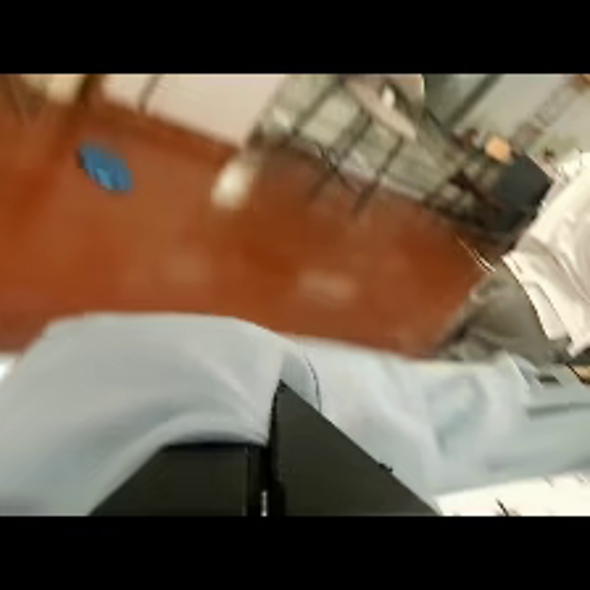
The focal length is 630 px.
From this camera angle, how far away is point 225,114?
2245 millimetres

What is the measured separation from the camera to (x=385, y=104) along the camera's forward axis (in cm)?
262.5

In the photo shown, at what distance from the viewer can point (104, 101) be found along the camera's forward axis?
203.5 centimetres
